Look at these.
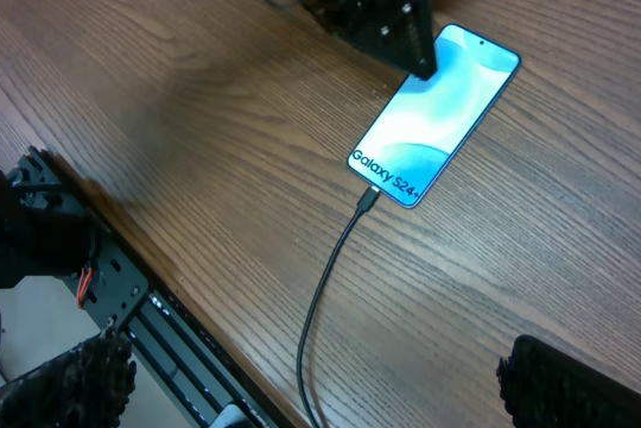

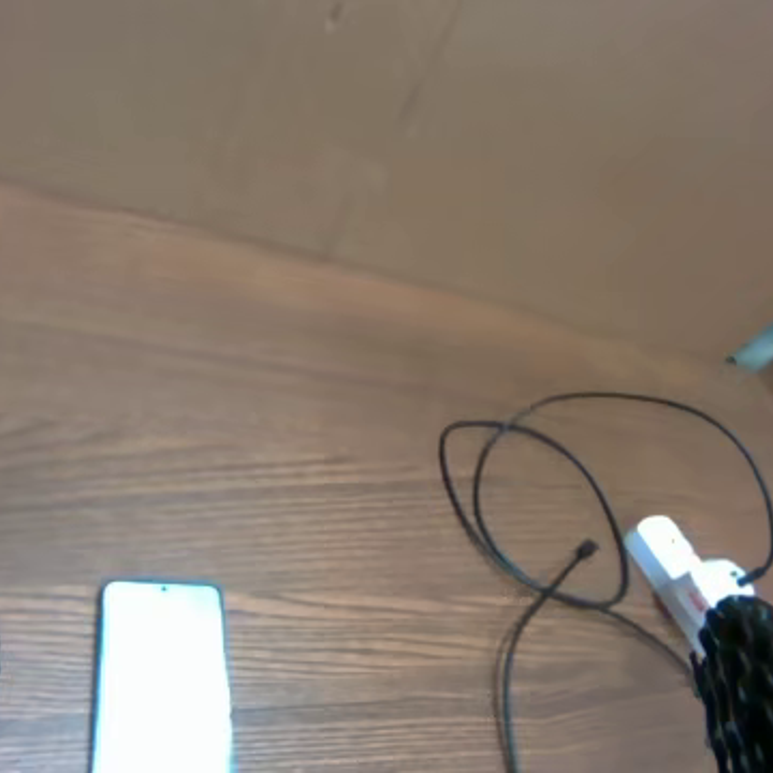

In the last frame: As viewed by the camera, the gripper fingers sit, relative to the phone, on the right.
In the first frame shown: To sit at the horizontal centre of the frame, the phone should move left.
